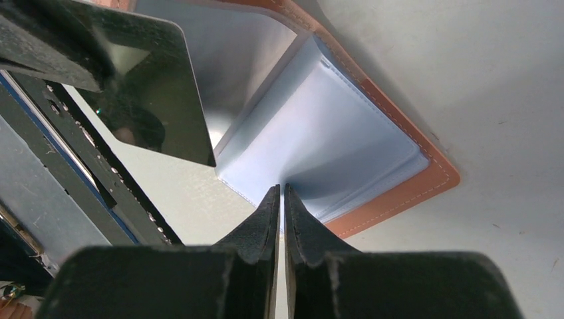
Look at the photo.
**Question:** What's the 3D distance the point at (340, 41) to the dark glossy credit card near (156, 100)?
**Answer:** About 73 mm

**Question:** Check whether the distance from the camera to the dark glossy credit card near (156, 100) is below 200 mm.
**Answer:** Yes

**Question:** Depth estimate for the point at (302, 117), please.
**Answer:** About 122 mm

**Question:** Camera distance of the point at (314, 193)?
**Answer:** About 142 mm

